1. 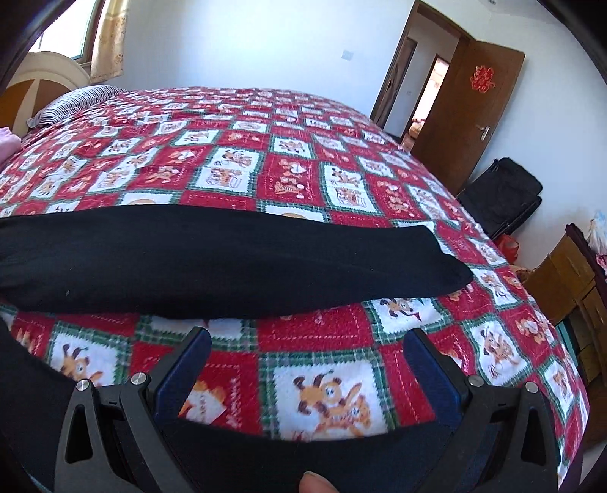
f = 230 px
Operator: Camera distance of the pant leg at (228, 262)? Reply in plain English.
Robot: Roughly 20 centimetres.
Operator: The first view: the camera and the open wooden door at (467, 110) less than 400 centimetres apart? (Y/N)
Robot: Y
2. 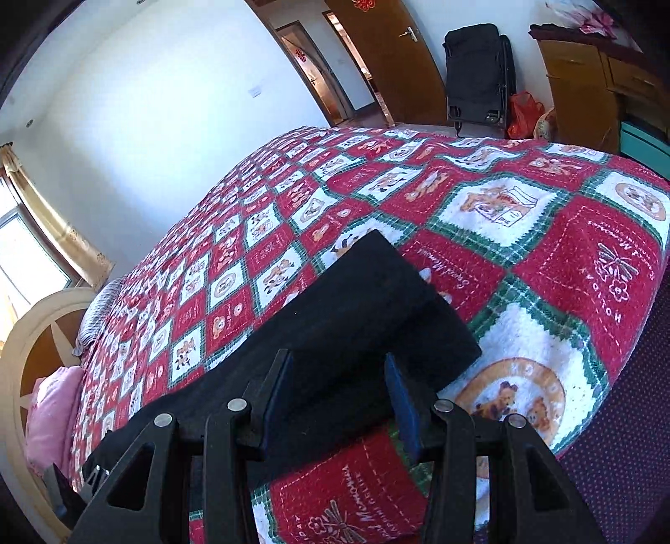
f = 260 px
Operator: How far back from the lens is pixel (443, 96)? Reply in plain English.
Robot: I'd estimate 161 centimetres.
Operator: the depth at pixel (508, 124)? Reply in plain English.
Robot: Roughly 113 centimetres from the viewpoint.
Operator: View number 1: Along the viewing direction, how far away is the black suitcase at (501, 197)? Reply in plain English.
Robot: 134 centimetres from the camera.
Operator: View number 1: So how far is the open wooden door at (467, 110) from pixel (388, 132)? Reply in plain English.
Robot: Looks like 214 centimetres.
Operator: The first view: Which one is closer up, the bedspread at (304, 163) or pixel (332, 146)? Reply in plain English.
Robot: The bedspread at (304, 163) is closer to the camera.
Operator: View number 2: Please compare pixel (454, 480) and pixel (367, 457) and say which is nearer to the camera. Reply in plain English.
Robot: Pixel (454, 480), I think.
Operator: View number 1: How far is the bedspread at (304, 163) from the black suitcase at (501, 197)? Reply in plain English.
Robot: 187 centimetres or so.
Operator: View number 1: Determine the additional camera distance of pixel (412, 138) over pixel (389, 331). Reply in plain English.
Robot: 342 centimetres.
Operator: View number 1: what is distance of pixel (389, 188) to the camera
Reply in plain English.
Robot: I'd say 42 centimetres.
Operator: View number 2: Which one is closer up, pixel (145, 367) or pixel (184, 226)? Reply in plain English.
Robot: Pixel (145, 367) is in front.
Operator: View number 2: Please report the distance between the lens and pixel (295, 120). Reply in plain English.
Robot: 202 centimetres.
